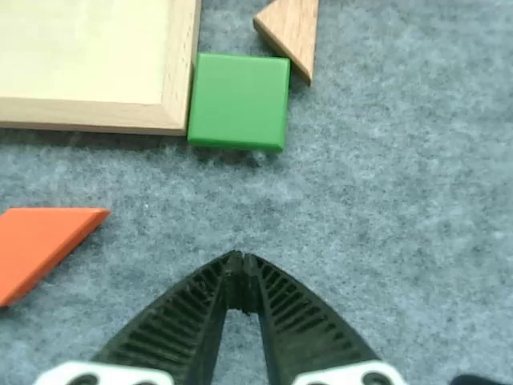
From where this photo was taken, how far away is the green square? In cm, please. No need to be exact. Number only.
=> 13
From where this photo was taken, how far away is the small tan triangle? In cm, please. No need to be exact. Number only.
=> 14
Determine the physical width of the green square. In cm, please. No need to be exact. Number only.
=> 3
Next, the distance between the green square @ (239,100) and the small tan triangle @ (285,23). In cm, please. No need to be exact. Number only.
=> 4
